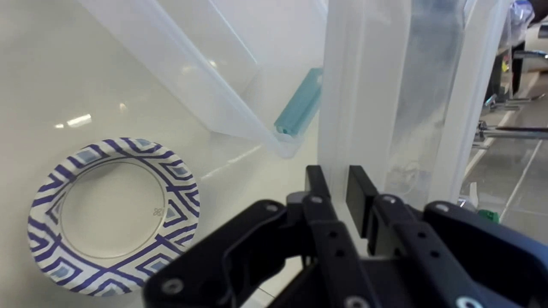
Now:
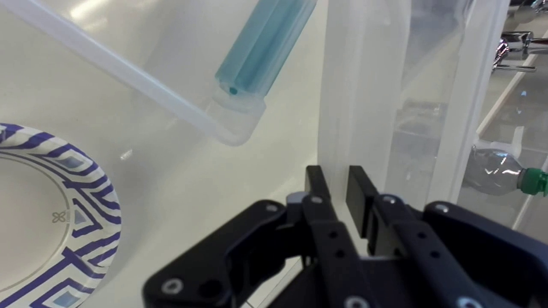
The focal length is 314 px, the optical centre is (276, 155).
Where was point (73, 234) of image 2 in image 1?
[164, 225]
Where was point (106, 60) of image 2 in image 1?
[239, 105]
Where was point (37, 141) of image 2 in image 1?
[169, 154]
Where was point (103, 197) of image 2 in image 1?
[193, 197]
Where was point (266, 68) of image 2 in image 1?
[304, 119]
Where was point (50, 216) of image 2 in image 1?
[152, 210]
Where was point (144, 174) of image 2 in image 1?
[209, 192]
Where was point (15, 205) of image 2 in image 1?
[137, 198]
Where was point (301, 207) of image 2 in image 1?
on the gripper
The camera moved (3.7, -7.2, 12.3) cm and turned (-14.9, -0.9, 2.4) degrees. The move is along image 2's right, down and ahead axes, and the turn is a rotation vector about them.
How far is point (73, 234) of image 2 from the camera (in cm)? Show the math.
In image 1: (164, 225)
Lens distortion: small
With the camera's turn undone = (164, 225) rotated by (14.9, 0.9, -2.4) degrees = (174, 146)
Parallax in x = 174 − 73 = 101 px
Pixels from centre = 174 − 276 = -102 px
Depth = (focal length × move right − pixels from centre × move ahead) ÷ parallax = (314 × 3.7 − (-102) × 12.3) ÷ 101 = (1161.8 − (-1254.6)) ÷ 101 = 2416.4 ÷ 101 = 23.9 cm
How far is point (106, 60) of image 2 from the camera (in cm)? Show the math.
In image 1: (239, 105)
Lens distortion: small
With the camera's turn undone = (239, 105) rotated by (14.9, 0.9, -2.4) degrees = (237, 17)
Parallax in x = 237 − 106 = 131 px
Pixels from centre = 237 − 276 = -39 px
Depth = (focal length × move right − pixels from centre × move ahead) ÷ parallax = (314 × 3.7 − (-39) × 12.3) ÷ 131 = (1161.8 − (-479.7)) ÷ 131 = 1641.5 ÷ 131 = 12.5 cm
